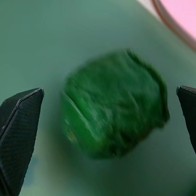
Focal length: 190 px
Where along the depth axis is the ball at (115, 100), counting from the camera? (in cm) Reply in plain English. The ball at (115, 100) lies at roughly 9.6cm from the camera.
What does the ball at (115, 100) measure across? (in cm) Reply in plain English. The ball at (115, 100) has a width of 5.9cm.
